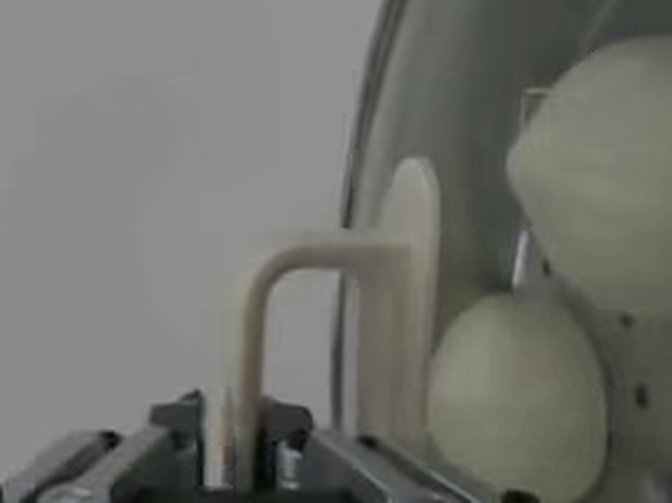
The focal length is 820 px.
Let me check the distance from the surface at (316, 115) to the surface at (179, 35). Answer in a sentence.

The distance of the surface at (316, 115) from the surface at (179, 35) is about 10.1 cm.

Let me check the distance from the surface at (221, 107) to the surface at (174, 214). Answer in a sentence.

The distance of the surface at (221, 107) from the surface at (174, 214) is about 7.4 cm.

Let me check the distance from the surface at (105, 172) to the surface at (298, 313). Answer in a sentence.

The distance of the surface at (105, 172) from the surface at (298, 313) is about 15.2 cm.

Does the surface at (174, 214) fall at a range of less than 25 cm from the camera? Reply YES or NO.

NO

